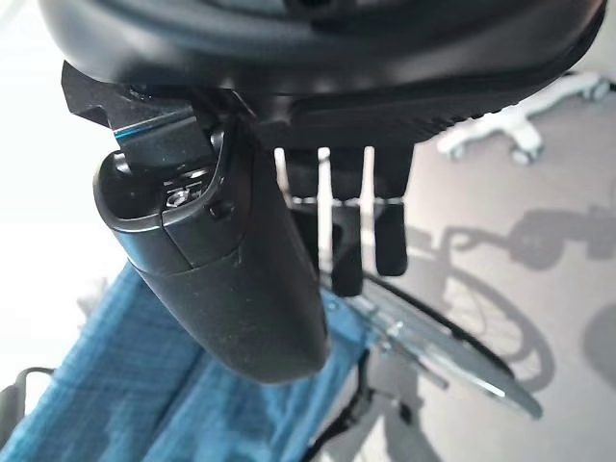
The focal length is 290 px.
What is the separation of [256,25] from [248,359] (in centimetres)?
7.7

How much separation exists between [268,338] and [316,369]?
2.6 cm

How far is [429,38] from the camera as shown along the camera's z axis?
0.138ft

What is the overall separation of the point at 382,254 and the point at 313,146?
0.092 meters

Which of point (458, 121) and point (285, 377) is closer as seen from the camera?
point (458, 121)

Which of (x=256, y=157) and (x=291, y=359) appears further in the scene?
(x=291, y=359)

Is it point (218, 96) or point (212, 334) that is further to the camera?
point (212, 334)

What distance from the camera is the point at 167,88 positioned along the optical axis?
0.050m

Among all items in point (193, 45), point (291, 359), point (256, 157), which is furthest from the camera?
point (291, 359)

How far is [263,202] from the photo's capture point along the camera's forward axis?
6.5cm

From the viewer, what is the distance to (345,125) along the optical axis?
2.36 inches

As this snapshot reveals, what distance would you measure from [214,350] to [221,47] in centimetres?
7.2

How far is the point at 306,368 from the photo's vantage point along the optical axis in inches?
3.63

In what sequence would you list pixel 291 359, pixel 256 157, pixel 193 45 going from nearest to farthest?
1. pixel 193 45
2. pixel 256 157
3. pixel 291 359

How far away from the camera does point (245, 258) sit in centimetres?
6.3

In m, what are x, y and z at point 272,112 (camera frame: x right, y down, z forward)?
(-0.006, -0.025, 0.056)

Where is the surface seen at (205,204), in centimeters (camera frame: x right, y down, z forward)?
(-1.9, -0.7, 5.3)

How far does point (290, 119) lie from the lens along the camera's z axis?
2.28 inches

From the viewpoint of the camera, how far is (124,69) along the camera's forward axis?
0.149ft

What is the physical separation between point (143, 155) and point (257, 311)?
0.042 m

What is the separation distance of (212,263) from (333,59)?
44 mm

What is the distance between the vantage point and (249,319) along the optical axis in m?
0.073

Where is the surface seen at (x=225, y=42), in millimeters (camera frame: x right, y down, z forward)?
(-11, -28, 40)
